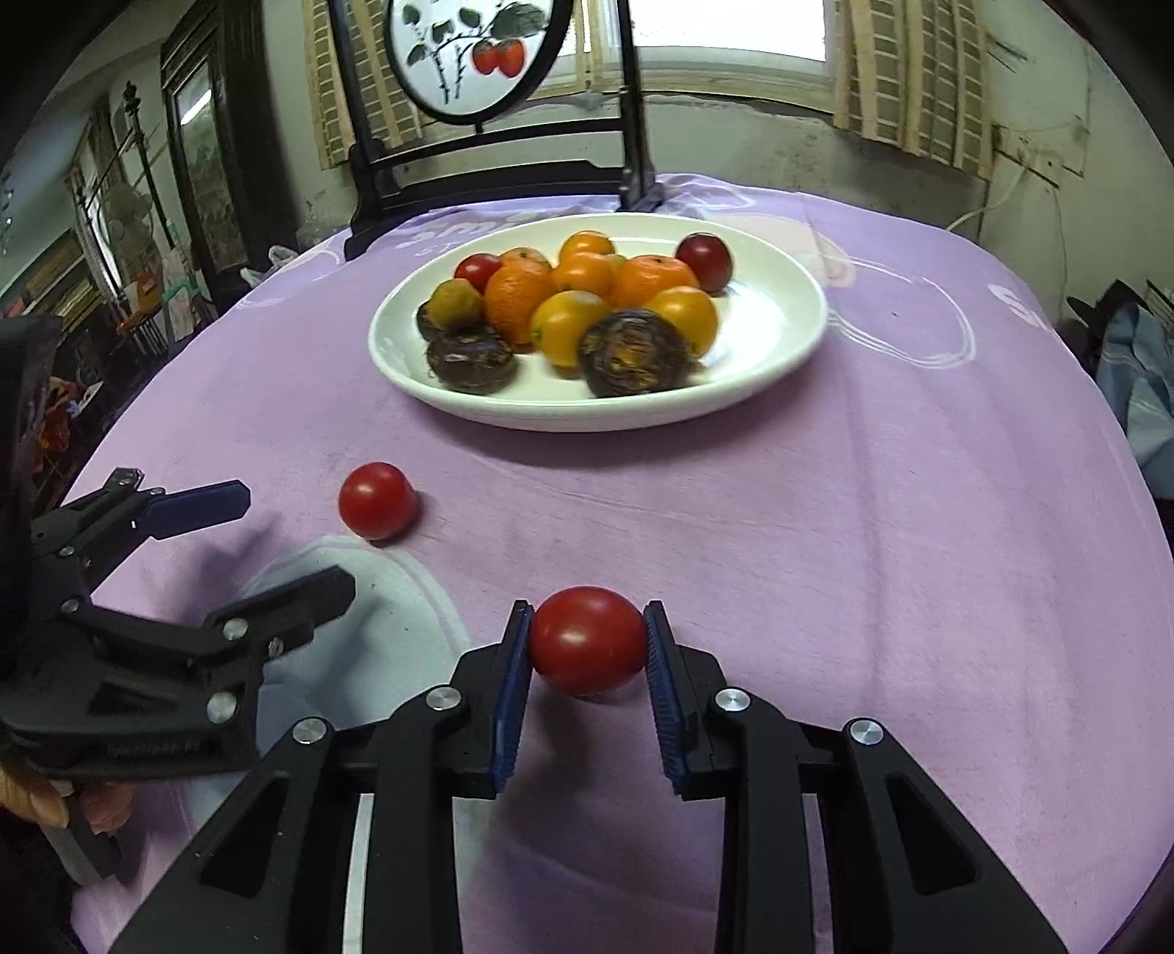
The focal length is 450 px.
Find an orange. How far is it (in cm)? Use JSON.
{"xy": [642, 276], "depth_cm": 21.0}
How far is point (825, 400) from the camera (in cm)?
19.1
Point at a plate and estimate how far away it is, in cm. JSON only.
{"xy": [772, 310], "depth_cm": 23.2}
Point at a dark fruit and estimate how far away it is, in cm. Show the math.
Position in the image: (629, 352)
Edges: (578, 360), (688, 344)
Size in the image = sqrt((688 - 578)^2 + (360 - 344)^2) = 111 px
Physical size: about 4.4 cm
Depth = focal length * physical size / size in the image = 450 * 4.4 / 111 = 17.8 cm
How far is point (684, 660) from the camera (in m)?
0.092
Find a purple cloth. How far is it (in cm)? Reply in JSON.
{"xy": [919, 534], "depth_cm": 14.1}
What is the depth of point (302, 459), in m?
0.206
